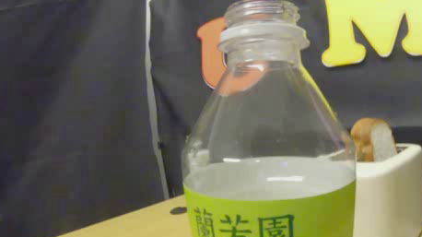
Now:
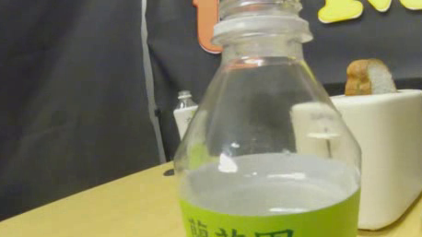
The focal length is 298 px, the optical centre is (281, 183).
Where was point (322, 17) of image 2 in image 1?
[326, 60]
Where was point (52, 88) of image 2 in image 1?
[56, 115]
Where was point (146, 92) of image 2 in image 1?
[150, 125]
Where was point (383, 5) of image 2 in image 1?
[385, 50]
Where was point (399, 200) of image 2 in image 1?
out of view
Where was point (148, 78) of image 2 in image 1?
[152, 110]
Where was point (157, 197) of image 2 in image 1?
[163, 236]
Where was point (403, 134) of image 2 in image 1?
[399, 193]
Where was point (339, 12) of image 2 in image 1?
[342, 56]
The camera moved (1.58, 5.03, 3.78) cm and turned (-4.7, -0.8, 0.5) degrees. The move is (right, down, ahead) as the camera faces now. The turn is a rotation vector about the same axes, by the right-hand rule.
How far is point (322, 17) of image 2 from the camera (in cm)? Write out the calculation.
Same point in image 1: (326, 60)
Lens distortion: too large to triangulate
Depth ≈ 55.8 cm
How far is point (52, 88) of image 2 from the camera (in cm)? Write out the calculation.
Same point in image 1: (56, 115)
Lens distortion: too large to triangulate
Depth ≈ 78.2 cm
